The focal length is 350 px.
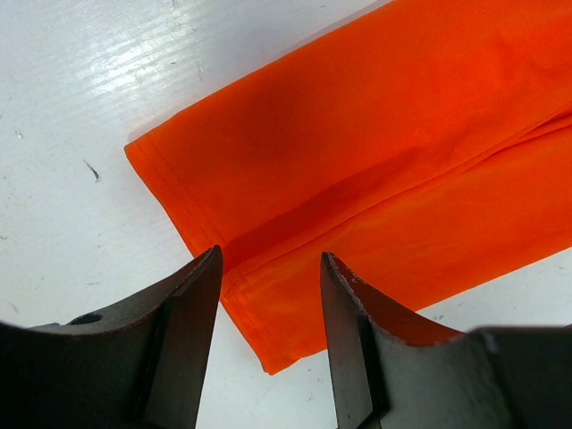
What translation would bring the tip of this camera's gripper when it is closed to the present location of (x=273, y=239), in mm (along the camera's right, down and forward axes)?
(-2, -2, 81)

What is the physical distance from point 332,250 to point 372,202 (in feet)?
0.140

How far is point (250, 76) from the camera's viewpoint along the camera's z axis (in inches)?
7.45

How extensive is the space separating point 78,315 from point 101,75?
0.159m

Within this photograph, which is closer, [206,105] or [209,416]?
[206,105]

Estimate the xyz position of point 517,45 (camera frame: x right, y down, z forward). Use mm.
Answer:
(136, -100, 202)

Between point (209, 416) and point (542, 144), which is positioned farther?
point (209, 416)

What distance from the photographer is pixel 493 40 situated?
19.9 centimetres

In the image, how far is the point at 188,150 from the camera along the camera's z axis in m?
0.197

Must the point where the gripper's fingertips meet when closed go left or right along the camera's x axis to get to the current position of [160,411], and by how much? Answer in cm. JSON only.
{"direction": "left", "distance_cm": 2.3}

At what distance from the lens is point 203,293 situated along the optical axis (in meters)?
0.117

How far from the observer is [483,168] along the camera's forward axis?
0.237 metres

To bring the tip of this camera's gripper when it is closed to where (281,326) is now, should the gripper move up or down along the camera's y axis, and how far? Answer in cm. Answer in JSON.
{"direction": "down", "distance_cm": 6.4}

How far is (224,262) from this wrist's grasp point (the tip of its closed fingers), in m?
0.087

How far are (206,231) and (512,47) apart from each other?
0.212m

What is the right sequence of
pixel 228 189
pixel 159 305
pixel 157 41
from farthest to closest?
pixel 228 189, pixel 157 41, pixel 159 305

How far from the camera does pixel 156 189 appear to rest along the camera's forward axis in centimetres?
20.0

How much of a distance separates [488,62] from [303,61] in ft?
0.364

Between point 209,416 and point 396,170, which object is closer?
point 396,170

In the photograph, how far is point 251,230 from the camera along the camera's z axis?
0.223 metres

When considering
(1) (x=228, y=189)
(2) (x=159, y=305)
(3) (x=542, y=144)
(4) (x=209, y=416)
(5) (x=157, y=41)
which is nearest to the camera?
(2) (x=159, y=305)

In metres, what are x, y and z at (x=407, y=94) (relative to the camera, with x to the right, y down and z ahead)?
(0.072, -0.072, 0.205)

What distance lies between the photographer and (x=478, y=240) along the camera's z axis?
0.867ft

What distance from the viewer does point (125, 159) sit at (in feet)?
0.659

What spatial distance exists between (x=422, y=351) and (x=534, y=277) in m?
0.323

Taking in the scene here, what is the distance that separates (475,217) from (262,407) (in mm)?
237

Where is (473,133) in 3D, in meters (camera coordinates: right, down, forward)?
(0.120, -0.053, 0.221)
